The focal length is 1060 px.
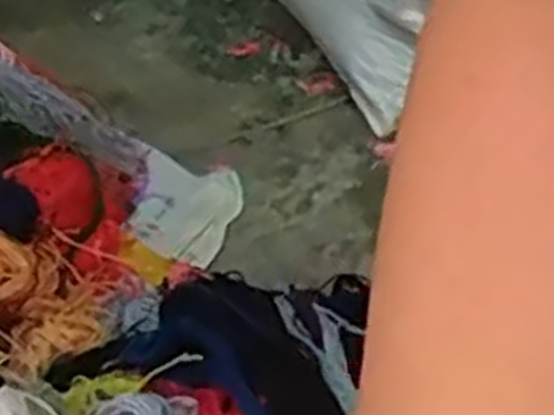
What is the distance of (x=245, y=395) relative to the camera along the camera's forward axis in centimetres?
47.0

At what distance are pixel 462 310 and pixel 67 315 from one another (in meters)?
0.323

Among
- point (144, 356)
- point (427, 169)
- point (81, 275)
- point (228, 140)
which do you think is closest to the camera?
point (427, 169)

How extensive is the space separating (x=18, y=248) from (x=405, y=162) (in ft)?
1.067

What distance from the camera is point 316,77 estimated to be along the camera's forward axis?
5.861 ft

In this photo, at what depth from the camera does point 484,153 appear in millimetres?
290

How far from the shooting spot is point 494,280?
295 mm

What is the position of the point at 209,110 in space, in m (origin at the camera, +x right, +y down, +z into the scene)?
(-0.110, -0.155, 1.711)

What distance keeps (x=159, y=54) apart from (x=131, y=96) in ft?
0.408

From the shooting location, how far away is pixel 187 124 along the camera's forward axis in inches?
66.15

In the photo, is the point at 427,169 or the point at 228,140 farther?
the point at 228,140

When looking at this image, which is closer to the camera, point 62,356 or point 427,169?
point 427,169

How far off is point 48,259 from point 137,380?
0.363ft

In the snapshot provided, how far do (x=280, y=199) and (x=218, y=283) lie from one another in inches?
38.83

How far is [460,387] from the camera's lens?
11.75 inches

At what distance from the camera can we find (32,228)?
0.598 m

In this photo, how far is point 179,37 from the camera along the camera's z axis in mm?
1840

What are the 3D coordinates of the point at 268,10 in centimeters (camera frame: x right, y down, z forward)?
(-1.9, -34.6, 190.1)

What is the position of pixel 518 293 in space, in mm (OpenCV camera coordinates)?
(64, 23, 295)

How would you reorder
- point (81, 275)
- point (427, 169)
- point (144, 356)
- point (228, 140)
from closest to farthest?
point (427, 169), point (144, 356), point (81, 275), point (228, 140)

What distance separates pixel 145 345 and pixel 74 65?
1.224 metres

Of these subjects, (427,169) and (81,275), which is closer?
(427,169)

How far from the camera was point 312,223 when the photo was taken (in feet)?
5.041
